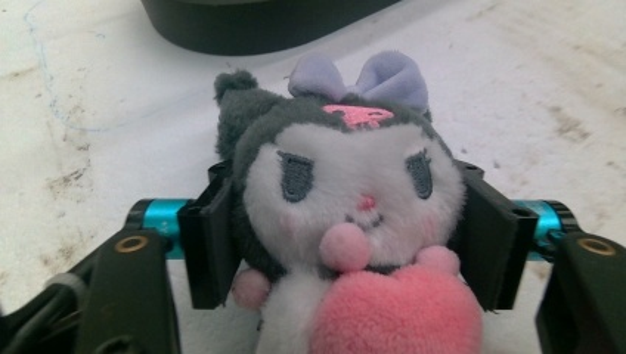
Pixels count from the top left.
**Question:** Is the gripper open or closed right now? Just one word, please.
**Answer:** Open

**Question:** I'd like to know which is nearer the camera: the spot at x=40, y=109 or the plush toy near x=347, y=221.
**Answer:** The plush toy near x=347, y=221.

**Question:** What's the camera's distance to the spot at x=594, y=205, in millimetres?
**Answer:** 122 millimeters.

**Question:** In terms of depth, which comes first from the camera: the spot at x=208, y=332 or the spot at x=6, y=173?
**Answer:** The spot at x=208, y=332.

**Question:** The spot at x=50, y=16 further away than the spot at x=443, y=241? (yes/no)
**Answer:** Yes.

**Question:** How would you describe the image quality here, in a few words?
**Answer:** Slightly soft and hazy

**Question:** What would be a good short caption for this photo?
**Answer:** Plush character between gripper jaws

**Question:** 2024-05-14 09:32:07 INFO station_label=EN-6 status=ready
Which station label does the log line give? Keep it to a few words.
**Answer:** EN-6

